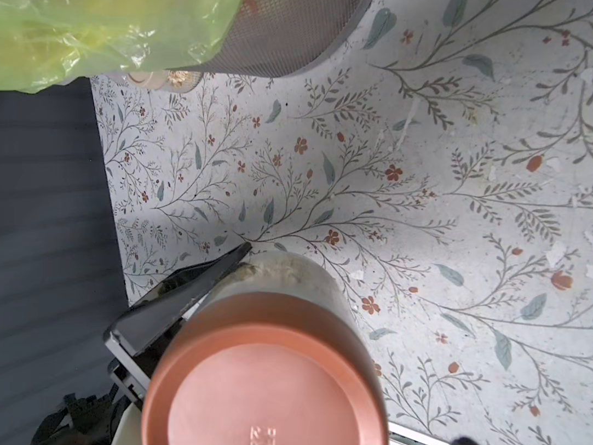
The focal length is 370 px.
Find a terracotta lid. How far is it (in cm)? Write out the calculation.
Pixel: (264, 420)
Edge pixels: (143, 425), (385, 425)
Size in pixels = 385 - 143 = 242 px
Physical size: about 7.6 cm
Distance from the camera = focal length * physical size / size in pixels = 370 * 7.6 / 242 = 11.6 cm
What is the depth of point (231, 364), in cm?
11.3
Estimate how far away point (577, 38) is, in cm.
23.4
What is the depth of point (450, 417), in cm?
33.9
